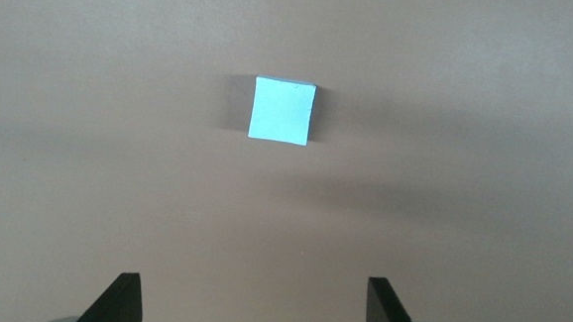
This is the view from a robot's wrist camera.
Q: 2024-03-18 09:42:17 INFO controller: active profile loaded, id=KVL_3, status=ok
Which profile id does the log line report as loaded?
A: KVL_3
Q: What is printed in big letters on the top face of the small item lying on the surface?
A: Nothing, its top face is plain.
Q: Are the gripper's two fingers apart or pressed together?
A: Apart
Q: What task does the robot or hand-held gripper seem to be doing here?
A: It seems to be getting ready to pick up a small cube.
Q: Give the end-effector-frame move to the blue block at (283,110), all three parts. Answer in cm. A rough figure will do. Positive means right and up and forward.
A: [1, 9, 22]
